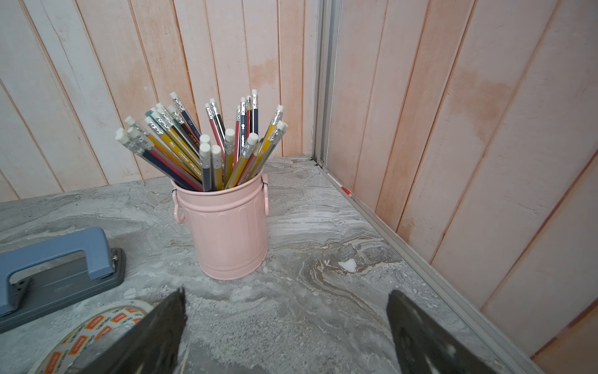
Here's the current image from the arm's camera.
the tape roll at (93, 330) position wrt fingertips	left by 18.5 cm, down by 11.7 cm, forward by 5.5 cm
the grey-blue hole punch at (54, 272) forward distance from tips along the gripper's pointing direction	10.9 cm
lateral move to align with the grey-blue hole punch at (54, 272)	left by 27.2 cm
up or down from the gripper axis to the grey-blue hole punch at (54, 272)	down
